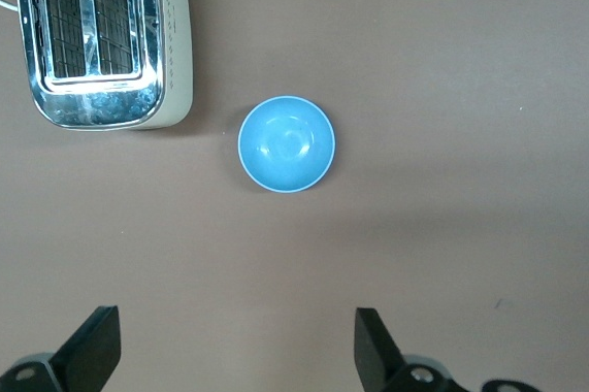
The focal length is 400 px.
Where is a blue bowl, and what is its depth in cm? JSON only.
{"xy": [287, 134], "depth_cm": 59.9}
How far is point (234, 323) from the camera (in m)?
0.66
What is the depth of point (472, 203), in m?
0.62
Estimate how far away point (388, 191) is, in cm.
61.9
